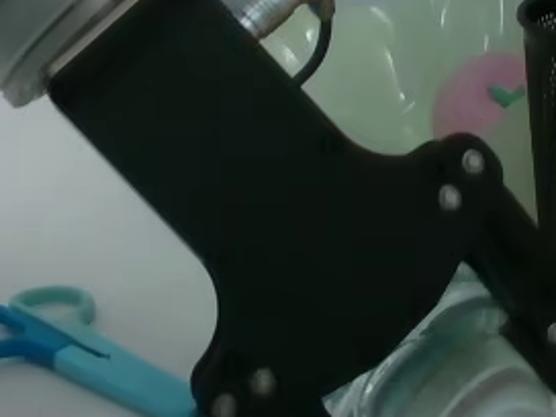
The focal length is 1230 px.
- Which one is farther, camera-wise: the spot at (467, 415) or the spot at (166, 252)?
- The spot at (166, 252)
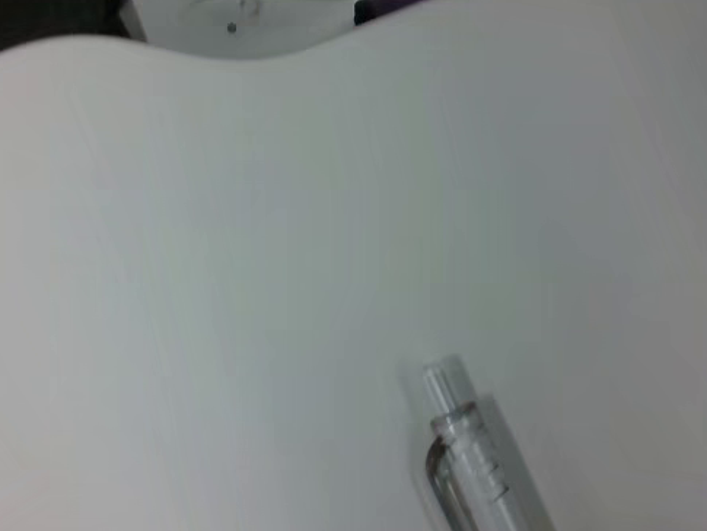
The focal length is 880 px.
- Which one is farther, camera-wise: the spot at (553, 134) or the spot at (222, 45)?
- The spot at (222, 45)
